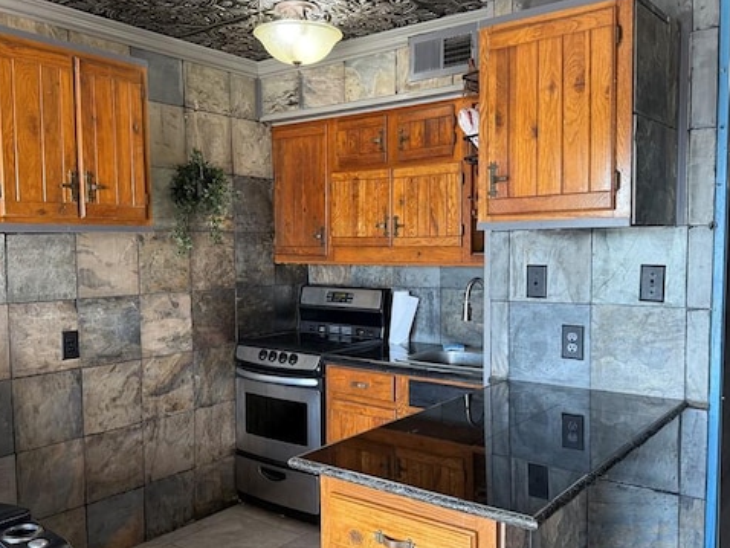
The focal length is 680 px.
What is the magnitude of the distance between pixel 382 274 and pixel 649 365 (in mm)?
2032

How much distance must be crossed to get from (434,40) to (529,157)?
4.42 feet

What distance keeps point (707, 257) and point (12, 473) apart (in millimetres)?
2912

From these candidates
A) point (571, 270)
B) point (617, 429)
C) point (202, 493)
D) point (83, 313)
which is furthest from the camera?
point (202, 493)

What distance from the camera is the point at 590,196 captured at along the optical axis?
2.18m

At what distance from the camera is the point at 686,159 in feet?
7.90

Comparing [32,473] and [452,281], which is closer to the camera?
[32,473]

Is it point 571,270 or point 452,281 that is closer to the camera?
point 571,270

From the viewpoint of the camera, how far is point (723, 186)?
235 cm

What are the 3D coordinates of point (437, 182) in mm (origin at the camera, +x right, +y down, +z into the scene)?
(372, -470, 3558)

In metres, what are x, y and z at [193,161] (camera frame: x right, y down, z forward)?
(-0.92, -0.60, 3.66)

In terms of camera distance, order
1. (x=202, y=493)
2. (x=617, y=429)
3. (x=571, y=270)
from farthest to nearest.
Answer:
(x=202, y=493)
(x=571, y=270)
(x=617, y=429)

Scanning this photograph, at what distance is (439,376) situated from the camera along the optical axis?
10.6 feet

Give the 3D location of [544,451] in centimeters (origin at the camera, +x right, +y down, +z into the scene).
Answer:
(50, 50, 191)

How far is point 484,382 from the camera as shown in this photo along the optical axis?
291 centimetres

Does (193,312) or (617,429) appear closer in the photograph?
(617,429)

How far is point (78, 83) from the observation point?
268cm

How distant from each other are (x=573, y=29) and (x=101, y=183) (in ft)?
6.10

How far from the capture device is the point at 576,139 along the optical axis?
2.20 metres

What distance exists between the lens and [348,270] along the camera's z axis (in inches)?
173

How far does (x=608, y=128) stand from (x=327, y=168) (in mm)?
2080

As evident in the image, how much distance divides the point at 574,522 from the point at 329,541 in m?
0.75

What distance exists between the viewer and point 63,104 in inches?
104
